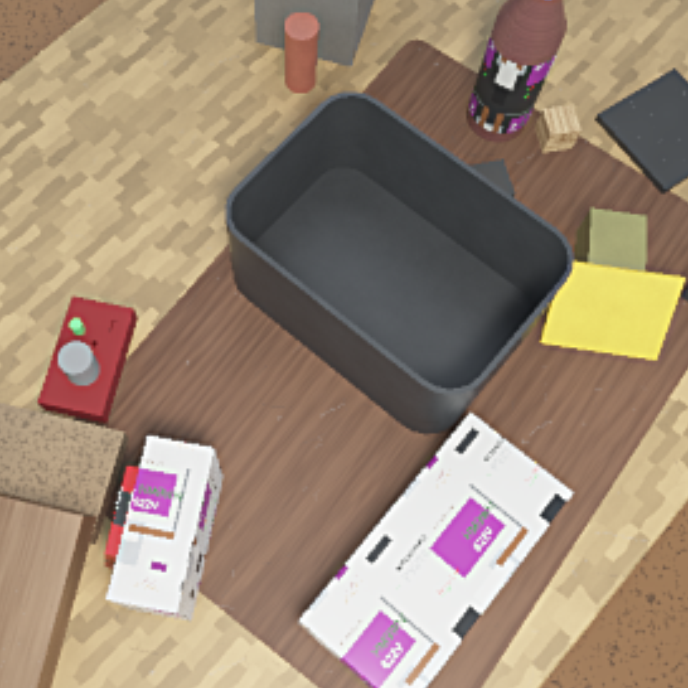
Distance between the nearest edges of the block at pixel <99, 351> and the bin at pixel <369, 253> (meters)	0.091 metres
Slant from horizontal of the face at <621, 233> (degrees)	0°
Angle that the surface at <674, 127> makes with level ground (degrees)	0°
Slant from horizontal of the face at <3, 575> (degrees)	10°
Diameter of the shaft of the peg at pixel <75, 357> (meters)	0.028 metres
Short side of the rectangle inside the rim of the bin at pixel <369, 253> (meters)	0.161 metres
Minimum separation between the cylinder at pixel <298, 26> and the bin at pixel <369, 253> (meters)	0.086 metres
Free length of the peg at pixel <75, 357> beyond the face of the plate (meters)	0.030 metres
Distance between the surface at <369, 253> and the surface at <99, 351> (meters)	0.253 metres
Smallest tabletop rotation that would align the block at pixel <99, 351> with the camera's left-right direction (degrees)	79°
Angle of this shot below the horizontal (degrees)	69°
